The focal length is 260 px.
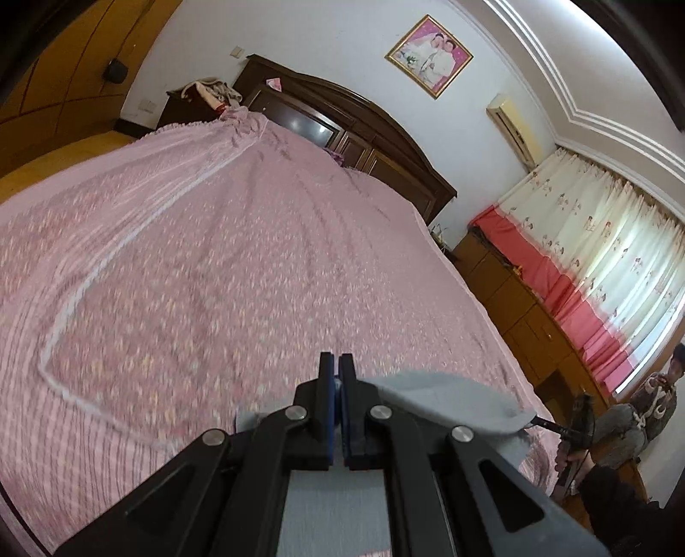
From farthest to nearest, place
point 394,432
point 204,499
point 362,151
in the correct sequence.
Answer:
point 362,151
point 394,432
point 204,499

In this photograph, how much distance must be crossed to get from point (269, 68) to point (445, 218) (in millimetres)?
2169

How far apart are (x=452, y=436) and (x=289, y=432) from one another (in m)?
0.05

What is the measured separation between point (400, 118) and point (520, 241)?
1610 mm

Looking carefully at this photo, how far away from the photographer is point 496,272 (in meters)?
2.10

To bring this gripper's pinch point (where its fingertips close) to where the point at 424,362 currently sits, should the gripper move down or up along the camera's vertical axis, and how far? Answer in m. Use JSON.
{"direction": "down", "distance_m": 0.101}

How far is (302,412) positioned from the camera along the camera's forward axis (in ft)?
0.25

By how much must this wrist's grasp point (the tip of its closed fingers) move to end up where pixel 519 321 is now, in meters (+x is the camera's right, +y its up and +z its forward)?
(1.543, -0.219, 1.602)

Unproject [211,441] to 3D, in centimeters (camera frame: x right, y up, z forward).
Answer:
(-3.4, -4.3, 6.1)

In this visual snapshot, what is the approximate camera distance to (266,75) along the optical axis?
4.472 ft

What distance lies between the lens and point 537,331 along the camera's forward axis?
1.57 metres

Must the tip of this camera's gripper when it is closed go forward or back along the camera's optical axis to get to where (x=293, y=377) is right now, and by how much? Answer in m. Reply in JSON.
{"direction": "forward", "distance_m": 0.158}

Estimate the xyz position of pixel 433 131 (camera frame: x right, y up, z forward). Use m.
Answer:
(0.919, 1.440, 1.923)

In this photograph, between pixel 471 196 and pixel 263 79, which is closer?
pixel 263 79

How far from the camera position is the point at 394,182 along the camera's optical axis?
216.0 cm

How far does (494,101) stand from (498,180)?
35.32 inches

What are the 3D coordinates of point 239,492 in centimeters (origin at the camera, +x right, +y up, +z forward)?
(-2.1, -4.7, 4.5)

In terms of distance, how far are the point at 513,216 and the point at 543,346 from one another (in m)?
1.41

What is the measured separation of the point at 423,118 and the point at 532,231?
1491 mm

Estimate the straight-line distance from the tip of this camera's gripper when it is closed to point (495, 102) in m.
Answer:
2.85

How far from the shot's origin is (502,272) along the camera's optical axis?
2.05 m

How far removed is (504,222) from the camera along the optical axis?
2248 mm

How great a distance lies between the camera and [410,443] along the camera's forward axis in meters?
0.06

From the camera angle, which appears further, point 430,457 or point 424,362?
point 424,362

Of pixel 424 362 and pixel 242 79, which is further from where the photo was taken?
pixel 242 79

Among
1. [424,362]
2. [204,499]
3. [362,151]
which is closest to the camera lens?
[204,499]

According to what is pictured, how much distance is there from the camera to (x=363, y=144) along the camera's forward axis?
192.7 centimetres
